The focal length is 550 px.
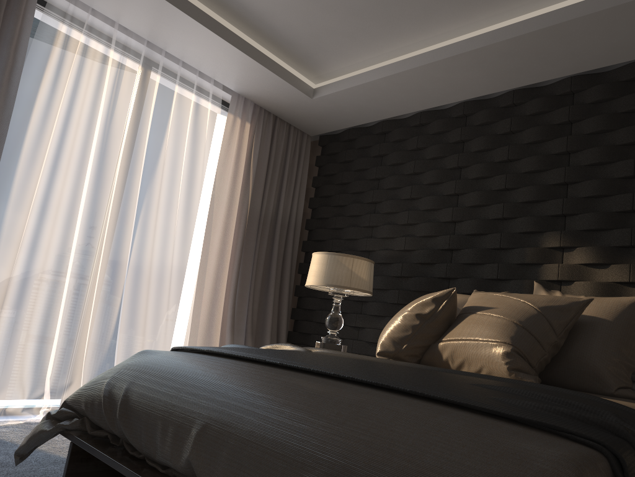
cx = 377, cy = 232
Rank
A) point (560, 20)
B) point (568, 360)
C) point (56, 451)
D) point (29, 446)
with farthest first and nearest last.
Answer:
1. point (560, 20)
2. point (56, 451)
3. point (568, 360)
4. point (29, 446)

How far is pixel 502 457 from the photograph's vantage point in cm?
101

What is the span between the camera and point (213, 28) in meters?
3.50

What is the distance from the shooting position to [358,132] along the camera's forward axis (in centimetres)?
472

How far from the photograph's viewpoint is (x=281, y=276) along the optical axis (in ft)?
15.7

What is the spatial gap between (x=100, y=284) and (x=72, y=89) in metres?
1.24

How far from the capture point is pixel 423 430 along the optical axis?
1.14 meters

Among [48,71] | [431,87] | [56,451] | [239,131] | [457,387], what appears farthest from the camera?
[239,131]

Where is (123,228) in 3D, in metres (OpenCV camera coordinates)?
(-1.68, -0.03, 3.60)

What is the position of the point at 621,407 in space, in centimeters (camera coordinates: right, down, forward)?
(70, 50, 156)

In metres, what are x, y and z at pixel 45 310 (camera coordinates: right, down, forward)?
(-1.95, 0.46, 3.21)

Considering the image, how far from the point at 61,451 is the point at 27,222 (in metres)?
1.34

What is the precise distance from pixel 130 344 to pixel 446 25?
2933 mm

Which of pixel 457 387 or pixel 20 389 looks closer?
pixel 457 387

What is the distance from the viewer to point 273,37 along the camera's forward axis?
382cm

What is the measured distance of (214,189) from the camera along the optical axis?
421cm

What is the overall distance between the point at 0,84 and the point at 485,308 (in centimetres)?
281

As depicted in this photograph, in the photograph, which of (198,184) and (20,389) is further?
(198,184)

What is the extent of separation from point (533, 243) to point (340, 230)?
178 centimetres

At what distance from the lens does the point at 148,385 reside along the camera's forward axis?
1.76m

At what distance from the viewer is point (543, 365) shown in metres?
2.22

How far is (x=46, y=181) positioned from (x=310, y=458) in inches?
113

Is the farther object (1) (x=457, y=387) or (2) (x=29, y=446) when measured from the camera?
(2) (x=29, y=446)
